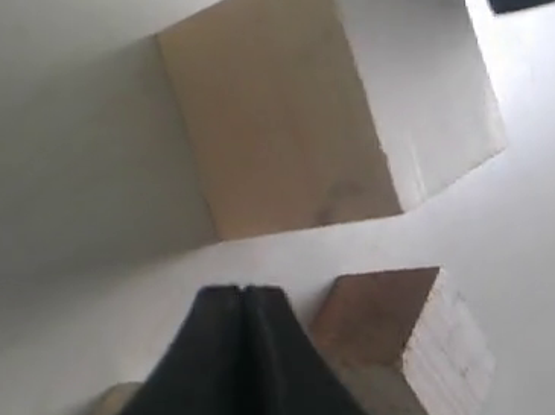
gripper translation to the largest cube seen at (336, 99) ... 0.027 m to the right, then 0.007 m up, then 0.109 m forward
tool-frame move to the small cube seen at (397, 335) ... 0.054 m to the right, then 0.085 m down, then 0.123 m forward
